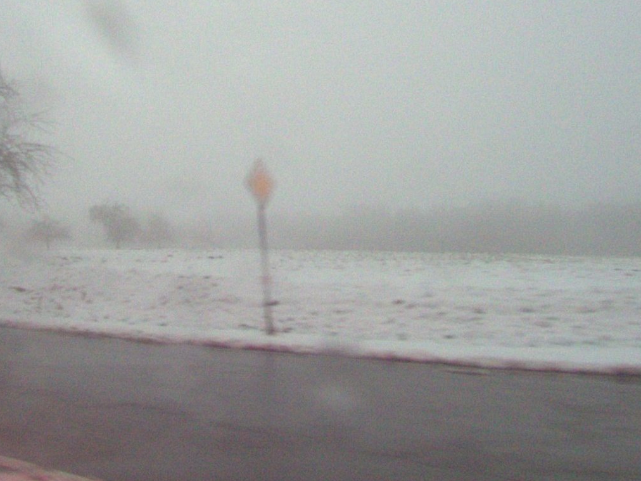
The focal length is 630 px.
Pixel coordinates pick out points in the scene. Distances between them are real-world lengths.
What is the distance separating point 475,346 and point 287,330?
276 cm

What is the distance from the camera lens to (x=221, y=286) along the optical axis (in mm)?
13714

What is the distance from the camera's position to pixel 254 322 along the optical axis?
12289 mm

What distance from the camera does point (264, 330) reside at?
39.5ft

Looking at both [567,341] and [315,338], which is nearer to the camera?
[567,341]

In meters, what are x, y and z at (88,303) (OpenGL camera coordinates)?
(-5.45, -1.45, -14.25)

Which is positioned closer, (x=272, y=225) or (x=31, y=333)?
(x=272, y=225)

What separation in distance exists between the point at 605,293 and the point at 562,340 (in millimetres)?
1566

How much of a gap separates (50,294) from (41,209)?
8.72 m

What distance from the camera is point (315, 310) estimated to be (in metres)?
12.3

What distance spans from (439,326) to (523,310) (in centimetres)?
142

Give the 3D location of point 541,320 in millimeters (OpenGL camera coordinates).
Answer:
(3590, -1277, -11095)

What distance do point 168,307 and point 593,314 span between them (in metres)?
8.02

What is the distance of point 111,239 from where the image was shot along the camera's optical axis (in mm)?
14405

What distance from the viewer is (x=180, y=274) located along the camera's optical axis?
49.9ft

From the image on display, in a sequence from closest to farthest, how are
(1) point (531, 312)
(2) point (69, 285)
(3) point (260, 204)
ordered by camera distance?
(3) point (260, 204) → (1) point (531, 312) → (2) point (69, 285)

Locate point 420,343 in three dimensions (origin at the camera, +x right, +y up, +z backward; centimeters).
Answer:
(164, -166, -1095)

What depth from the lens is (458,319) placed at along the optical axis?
11434mm

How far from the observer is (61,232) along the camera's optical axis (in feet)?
48.3

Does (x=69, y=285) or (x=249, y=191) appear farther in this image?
(x=69, y=285)

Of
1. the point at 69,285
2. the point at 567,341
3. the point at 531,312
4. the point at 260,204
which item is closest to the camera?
the point at 260,204

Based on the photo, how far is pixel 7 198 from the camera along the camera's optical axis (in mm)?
21805

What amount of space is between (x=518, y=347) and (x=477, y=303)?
1.29 metres
